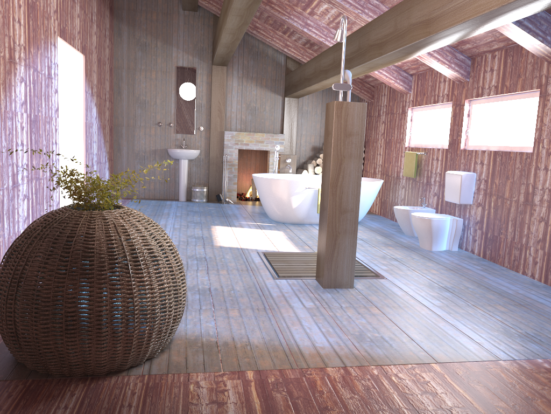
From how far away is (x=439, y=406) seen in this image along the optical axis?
2.16 m

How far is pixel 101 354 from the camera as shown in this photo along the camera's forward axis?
2203 millimetres

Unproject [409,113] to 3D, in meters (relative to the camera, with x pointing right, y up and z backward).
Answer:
(2.01, 1.40, -7.16)

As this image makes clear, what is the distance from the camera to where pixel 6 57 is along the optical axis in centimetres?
370

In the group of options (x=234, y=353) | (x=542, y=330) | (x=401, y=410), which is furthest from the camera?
(x=542, y=330)

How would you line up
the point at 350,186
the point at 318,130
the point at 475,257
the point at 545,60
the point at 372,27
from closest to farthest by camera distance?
the point at 350,186 → the point at 545,60 → the point at 372,27 → the point at 475,257 → the point at 318,130

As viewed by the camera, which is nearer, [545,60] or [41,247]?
[41,247]

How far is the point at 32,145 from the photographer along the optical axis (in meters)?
4.33

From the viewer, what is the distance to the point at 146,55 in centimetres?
847

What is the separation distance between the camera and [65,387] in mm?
2164

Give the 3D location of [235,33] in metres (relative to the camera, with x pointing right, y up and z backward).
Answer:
(-0.50, 2.16, -5.93)

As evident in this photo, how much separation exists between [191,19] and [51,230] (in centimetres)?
715

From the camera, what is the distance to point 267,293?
12.0ft

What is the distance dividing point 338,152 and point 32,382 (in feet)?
8.25

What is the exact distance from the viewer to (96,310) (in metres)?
2.16

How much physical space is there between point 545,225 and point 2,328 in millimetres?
4266

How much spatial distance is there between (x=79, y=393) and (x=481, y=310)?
8.98ft

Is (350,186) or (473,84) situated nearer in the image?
(350,186)

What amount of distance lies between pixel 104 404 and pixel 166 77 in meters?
7.36

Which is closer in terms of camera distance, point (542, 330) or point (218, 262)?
point (542, 330)

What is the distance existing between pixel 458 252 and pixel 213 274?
2.95 metres

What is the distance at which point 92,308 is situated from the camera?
2.16 m

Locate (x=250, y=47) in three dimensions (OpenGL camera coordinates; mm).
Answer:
(-460, 2923, -8772)
